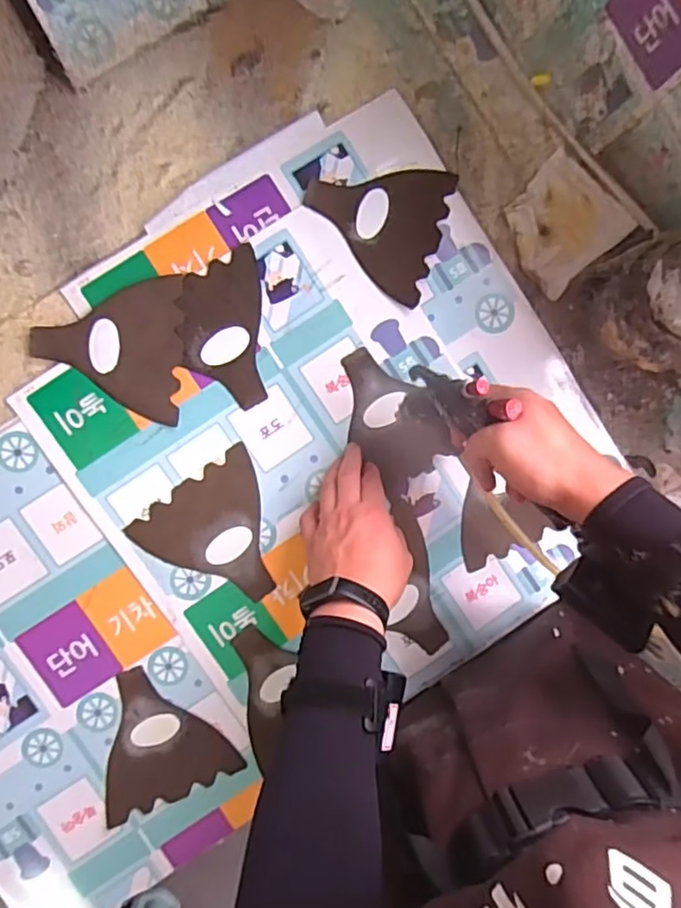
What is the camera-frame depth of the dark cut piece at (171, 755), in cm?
60.1
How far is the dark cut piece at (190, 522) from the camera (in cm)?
59.2
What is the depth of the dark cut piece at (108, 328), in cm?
56.9
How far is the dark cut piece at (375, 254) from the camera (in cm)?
58.6
